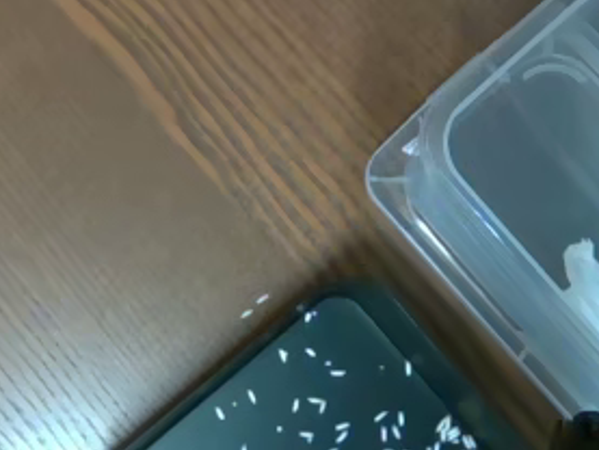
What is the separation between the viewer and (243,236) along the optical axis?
0.346 m

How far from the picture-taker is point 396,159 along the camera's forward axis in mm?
354

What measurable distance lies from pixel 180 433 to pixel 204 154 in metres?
0.135

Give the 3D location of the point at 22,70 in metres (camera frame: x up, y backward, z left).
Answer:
(0.079, -0.344, 0.141)

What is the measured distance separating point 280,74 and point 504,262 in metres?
0.143

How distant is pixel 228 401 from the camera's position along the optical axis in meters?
0.335

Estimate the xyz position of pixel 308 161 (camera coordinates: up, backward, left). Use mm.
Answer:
(32, -351, -4)

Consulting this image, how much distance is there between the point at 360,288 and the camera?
13.61 inches

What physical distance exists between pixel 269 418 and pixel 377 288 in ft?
0.265

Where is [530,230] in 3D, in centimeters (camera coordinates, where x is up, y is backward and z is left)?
(-0.2, -35.6, -11.3)

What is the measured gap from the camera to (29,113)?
0.343 meters

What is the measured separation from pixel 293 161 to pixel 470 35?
0.111 m

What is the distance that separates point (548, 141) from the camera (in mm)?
360

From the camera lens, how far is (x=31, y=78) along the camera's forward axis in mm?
344

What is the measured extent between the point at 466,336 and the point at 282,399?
94 millimetres

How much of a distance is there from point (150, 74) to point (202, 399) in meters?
0.162

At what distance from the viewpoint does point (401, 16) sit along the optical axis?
1.182ft

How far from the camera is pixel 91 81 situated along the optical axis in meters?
0.346
